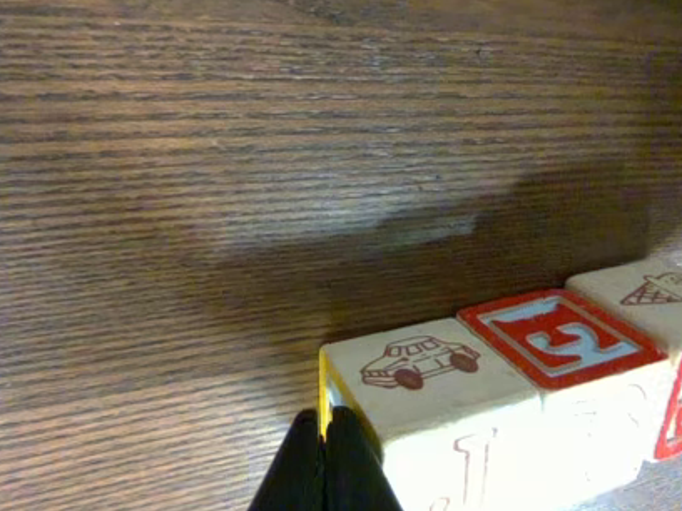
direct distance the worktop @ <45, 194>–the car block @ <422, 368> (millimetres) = 69
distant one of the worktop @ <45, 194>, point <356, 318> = point <356, 318>
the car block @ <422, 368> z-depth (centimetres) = 10
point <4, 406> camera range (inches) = 4
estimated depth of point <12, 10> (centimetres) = 7
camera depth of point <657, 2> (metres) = 0.11
